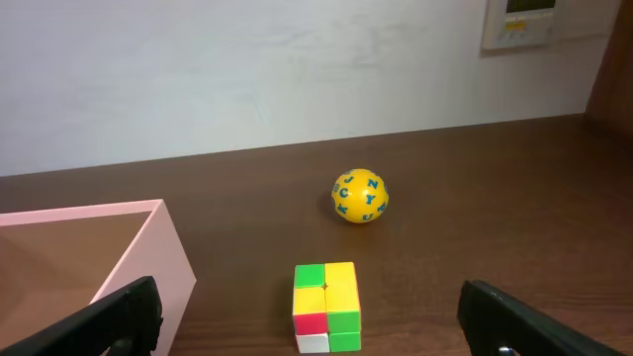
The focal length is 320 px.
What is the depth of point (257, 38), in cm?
53.3
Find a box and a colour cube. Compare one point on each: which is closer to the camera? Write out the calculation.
Box: at (80, 250), depth ≈ 30.9 cm
Colour cube: at (326, 305), depth ≈ 23.3 cm
Depths: 23.3 < 30.9
Answer: colour cube
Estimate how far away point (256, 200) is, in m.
0.464
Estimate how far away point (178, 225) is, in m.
0.427
